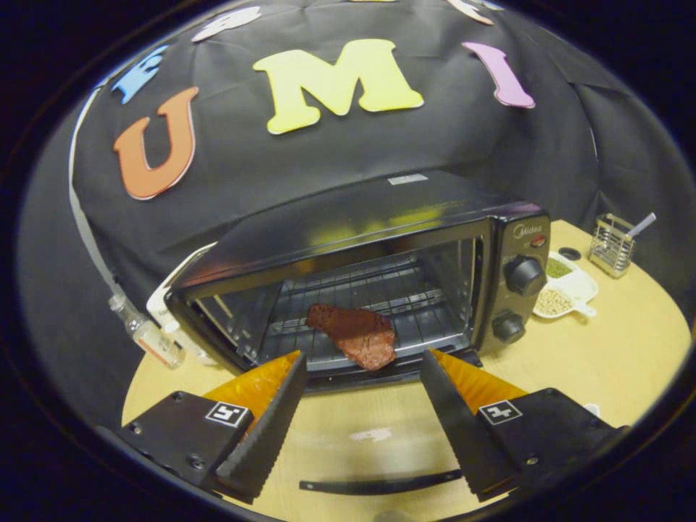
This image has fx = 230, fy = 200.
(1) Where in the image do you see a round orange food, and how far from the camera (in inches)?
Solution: The camera can't see the round orange food from here.
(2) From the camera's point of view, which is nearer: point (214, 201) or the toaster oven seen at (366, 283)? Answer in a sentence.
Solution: Between point (214, 201) and the toaster oven seen at (366, 283), the lens is nearest to the toaster oven seen at (366, 283).
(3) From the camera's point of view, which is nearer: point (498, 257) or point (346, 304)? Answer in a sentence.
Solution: Looking at point (498, 257) and point (346, 304), the camera sits closer to point (498, 257).
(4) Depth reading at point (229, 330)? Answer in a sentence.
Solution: The scene depth at point (229, 330) is 8.2 inches.
